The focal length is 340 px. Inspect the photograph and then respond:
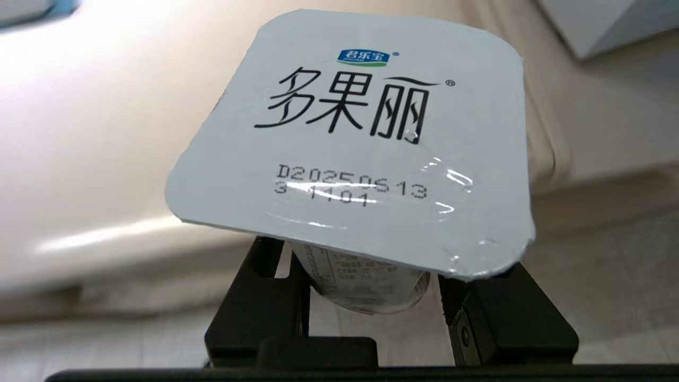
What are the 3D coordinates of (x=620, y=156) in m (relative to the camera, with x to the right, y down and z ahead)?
(0.256, -0.032, 0.314)

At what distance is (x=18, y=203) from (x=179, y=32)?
0.24 m

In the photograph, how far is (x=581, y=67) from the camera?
0.34 meters

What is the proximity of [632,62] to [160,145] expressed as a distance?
0.47 meters

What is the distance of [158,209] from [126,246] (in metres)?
0.04

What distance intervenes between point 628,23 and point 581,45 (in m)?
0.04

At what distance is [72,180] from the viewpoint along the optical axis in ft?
1.10

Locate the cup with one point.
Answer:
(361,138)

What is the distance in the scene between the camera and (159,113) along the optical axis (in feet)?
1.16

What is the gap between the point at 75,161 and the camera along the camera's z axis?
34.1 centimetres

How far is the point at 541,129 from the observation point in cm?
29.6

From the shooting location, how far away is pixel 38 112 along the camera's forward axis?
0.36 meters

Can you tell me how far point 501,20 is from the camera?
331mm

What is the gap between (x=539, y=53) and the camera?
0.35 metres

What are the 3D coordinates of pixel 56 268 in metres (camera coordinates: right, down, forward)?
(-0.257, 0.069, 0.309)
